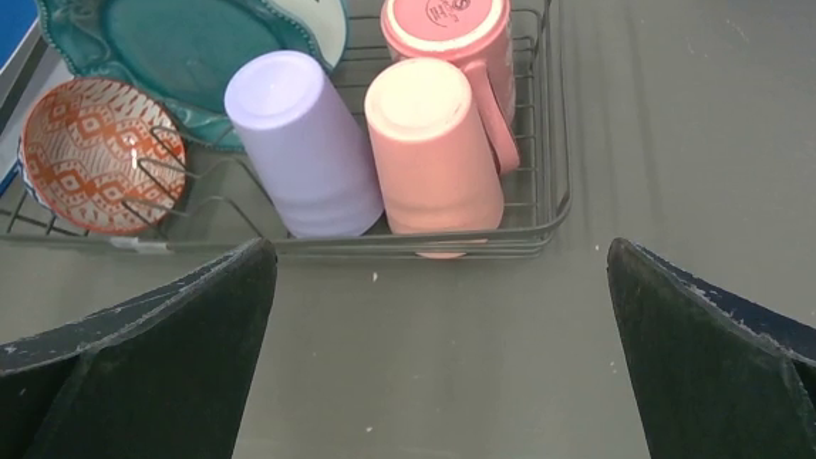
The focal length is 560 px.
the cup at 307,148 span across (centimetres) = 7
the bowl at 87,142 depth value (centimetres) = 41
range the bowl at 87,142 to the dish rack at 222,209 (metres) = 0.11
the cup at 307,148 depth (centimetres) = 33
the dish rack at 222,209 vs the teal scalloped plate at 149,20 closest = teal scalloped plate
